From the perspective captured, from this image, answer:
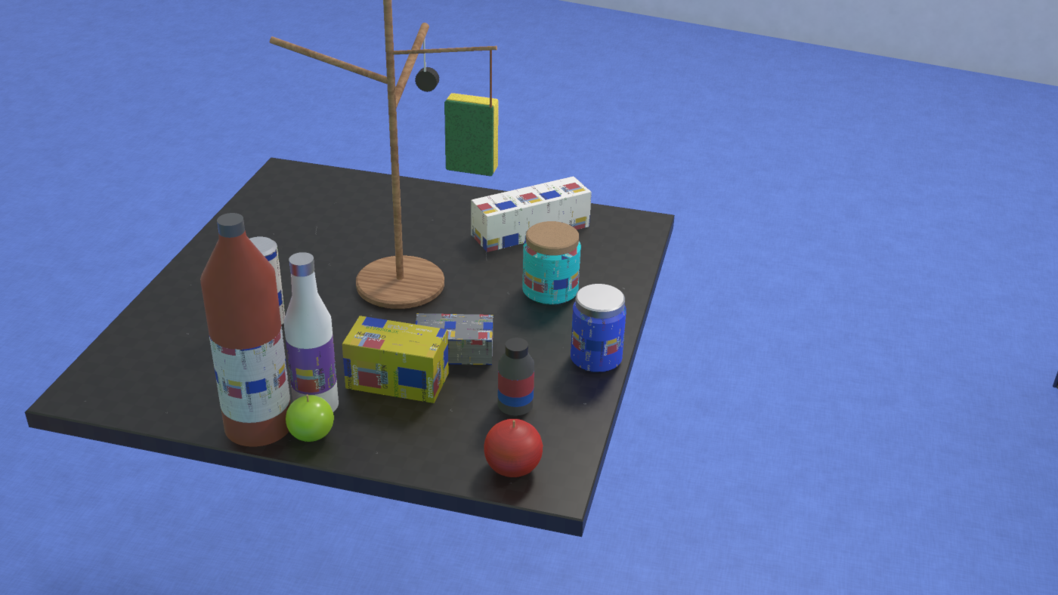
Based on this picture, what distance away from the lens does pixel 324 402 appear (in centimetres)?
149.1

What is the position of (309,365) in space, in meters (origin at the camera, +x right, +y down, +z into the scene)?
(-0.281, 0.087, 1.491)

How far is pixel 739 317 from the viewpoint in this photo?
318.4 cm

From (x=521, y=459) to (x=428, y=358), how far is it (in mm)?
205

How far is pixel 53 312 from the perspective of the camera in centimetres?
312.6

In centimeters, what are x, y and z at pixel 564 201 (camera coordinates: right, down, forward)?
(5.8, -15.8, 191.9)

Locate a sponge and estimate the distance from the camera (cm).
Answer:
[471, 134], 163.7 cm

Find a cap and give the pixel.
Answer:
(427, 79)

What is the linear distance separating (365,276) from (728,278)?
1.75 metres

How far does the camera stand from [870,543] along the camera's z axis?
2489mm

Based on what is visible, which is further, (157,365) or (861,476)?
(861,476)

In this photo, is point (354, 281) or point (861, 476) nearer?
point (354, 281)

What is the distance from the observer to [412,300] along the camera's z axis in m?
1.75

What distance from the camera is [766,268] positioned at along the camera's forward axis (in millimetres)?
3396

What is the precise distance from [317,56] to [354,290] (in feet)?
1.22

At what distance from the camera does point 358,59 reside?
15.160 feet

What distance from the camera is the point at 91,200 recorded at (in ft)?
11.93

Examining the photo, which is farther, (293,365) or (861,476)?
(861,476)

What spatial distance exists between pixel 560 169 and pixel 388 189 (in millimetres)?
1865
